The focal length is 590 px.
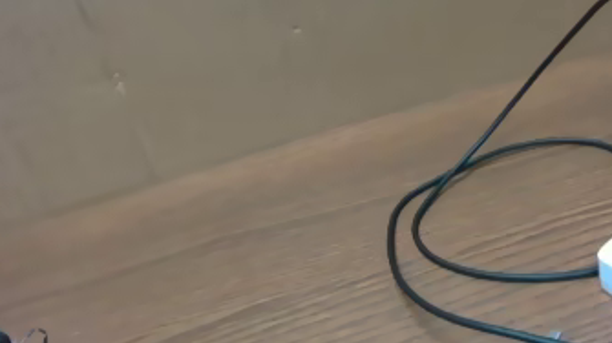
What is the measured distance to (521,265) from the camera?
1.219 ft

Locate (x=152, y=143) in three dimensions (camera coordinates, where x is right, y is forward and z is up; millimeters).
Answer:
(-165, 644, 31)

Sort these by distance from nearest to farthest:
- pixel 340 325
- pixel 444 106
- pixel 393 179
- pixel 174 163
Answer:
pixel 340 325 → pixel 393 179 → pixel 444 106 → pixel 174 163

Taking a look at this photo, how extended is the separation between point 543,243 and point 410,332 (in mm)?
109

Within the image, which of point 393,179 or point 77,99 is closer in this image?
point 393,179

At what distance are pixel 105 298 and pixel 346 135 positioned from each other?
28.0cm

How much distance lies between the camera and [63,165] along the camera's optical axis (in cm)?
65.1

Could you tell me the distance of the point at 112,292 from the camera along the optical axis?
494 mm

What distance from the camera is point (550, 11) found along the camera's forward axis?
59.8 centimetres

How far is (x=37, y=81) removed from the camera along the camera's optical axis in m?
0.609

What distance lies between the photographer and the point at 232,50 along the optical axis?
603 millimetres

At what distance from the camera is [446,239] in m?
0.418

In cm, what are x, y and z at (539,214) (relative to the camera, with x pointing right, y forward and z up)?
(16.3, 40.9, -3.0)

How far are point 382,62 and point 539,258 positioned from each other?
0.303 metres

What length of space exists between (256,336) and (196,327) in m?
0.052

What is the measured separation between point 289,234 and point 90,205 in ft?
0.949

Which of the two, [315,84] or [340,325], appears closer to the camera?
[340,325]

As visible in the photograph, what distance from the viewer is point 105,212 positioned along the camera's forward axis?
0.639 metres

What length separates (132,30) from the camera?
0.590 meters

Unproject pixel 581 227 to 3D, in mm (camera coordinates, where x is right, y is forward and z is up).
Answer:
(181, 384, -37)

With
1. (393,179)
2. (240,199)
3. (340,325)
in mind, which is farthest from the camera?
(240,199)

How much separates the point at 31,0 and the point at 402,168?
0.390 metres

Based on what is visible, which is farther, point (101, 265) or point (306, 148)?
point (306, 148)
